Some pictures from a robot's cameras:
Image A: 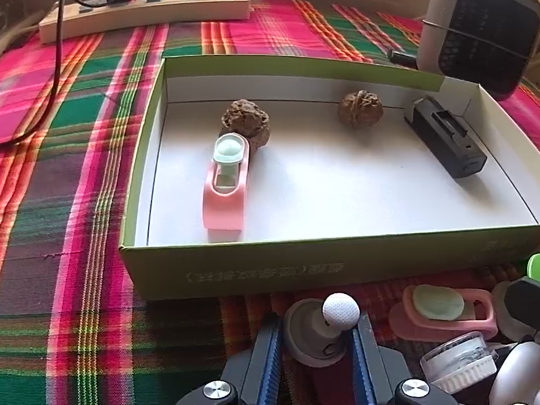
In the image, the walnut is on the right.
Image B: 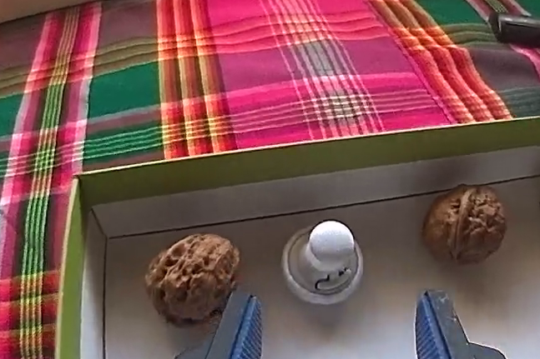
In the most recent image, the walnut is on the right.
